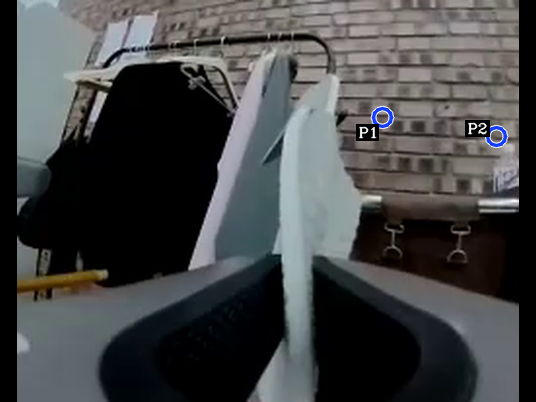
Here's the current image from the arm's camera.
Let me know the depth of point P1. about 0.87 meters
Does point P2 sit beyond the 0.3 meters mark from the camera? yes
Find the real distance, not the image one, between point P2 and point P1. about 0.37 meters
